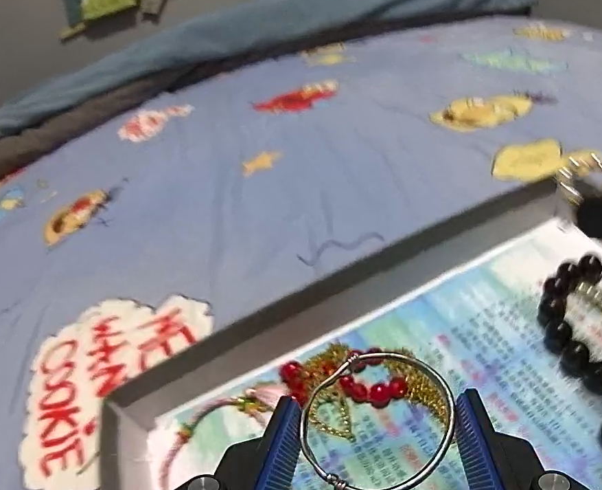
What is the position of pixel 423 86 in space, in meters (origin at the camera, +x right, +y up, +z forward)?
(0.155, 0.217, 0.527)

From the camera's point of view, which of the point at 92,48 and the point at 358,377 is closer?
the point at 358,377

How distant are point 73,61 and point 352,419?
2.20 m

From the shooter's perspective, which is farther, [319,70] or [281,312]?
[319,70]

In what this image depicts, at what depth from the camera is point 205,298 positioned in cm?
27.6

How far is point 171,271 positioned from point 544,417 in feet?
0.88

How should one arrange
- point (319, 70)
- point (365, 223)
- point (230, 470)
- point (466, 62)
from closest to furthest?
1. point (230, 470)
2. point (365, 223)
3. point (466, 62)
4. point (319, 70)

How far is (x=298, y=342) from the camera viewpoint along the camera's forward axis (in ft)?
0.70

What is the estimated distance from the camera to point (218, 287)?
0.28m

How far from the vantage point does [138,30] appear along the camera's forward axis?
1779mm

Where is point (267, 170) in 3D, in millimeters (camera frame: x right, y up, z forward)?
(-35, 74, 419)

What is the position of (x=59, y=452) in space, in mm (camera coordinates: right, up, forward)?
(-150, -113, 199)

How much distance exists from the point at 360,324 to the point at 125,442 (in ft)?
0.45

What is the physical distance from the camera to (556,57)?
559mm

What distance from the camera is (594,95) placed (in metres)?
0.41

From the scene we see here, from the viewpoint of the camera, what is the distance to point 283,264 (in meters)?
0.28

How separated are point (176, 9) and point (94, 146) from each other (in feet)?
4.79

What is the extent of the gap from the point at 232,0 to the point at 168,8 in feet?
1.03

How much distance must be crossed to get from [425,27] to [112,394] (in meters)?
1.04

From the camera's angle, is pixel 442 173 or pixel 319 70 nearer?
pixel 442 173

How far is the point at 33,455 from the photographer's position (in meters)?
0.20

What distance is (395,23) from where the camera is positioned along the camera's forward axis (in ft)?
3.04

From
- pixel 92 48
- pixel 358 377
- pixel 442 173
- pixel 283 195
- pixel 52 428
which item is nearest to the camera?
pixel 358 377
